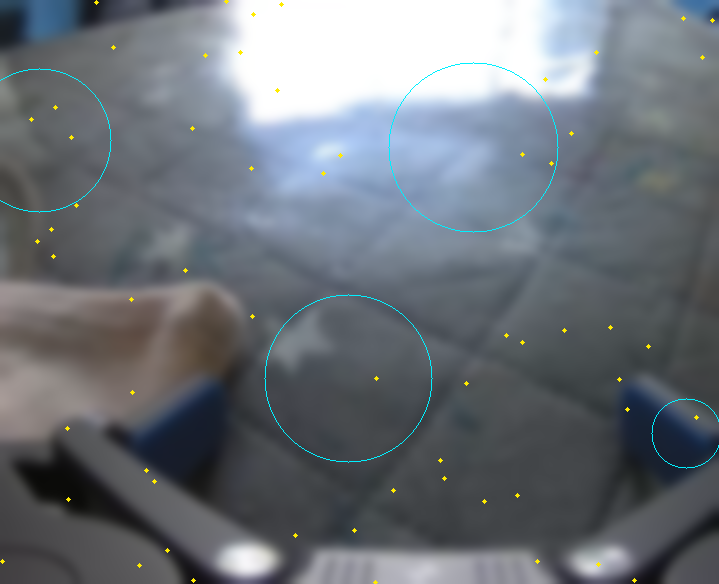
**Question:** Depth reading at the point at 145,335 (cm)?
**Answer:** Close to 17.0 cm.

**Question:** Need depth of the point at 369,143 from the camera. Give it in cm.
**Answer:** Looks like 27.0 cm.

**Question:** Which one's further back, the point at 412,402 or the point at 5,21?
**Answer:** The point at 5,21 is farther.

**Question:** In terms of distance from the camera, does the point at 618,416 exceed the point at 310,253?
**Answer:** no

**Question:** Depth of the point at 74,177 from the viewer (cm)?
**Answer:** 26.8 cm from the camera.

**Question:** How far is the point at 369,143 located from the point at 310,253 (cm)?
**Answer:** Roughly 8.0 cm in a straight line.

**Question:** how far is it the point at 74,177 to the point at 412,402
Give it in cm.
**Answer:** Approximately 20.3 cm.

